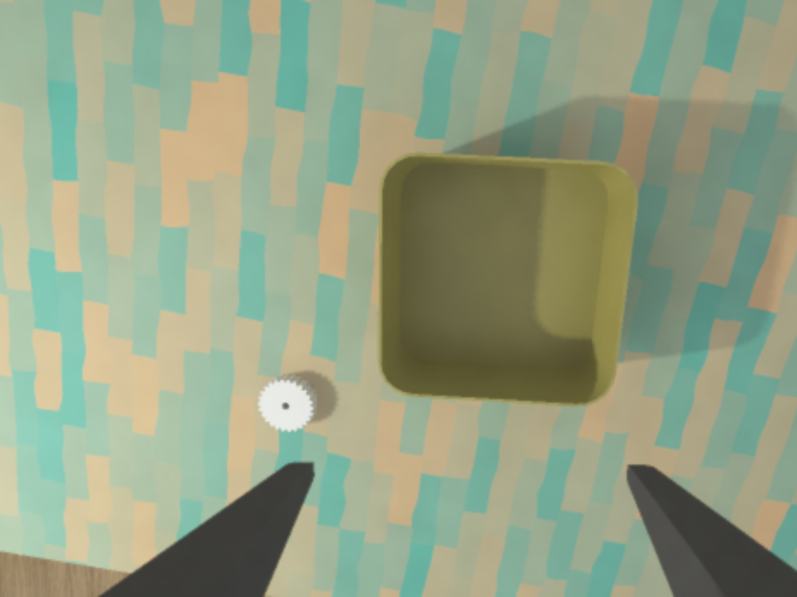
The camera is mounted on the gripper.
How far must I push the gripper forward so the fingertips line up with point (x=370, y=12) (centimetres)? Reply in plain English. The approach-axis offset between the TCP and point (x=370, y=12) is 36.4 centimetres.
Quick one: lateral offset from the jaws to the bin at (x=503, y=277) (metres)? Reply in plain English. Centering the tool tip on the bin at (x=503, y=277) calls for a sideways translation of 0.029 metres to the right.
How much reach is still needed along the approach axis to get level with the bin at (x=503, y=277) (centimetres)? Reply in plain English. The approach depth from the fingertips to the bin at (x=503, y=277) is about 35.2 centimetres.
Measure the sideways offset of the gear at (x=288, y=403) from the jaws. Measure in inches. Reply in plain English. The side-to-side move that centers the gripper on the gear at (x=288, y=403) is 6.9 inches to the left.
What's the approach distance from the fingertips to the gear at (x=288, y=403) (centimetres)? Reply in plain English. Projected onto the approach axis, the distance from the fingertips to the gear at (x=288, y=403) comes to 34.1 centimetres.
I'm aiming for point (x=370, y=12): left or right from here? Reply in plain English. For alignment with point (x=370, y=12), the direction of travel is left.
